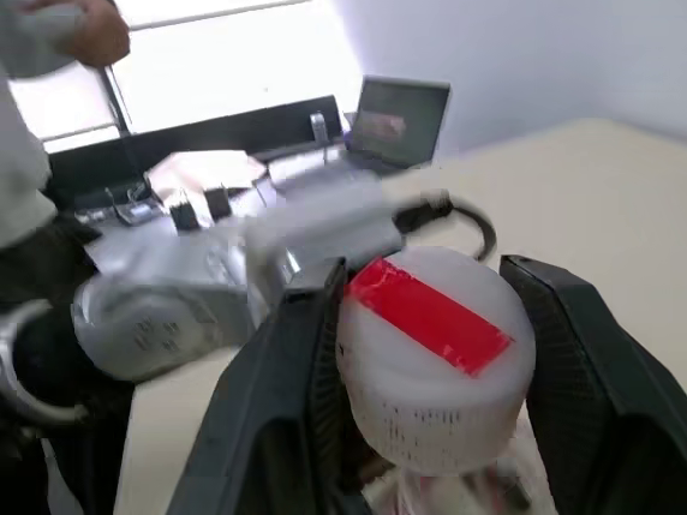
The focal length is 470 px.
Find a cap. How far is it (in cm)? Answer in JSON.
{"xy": [429, 360], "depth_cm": 7.6}
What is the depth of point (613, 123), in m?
0.825
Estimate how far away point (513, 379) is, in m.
0.074
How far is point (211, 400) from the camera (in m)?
0.062
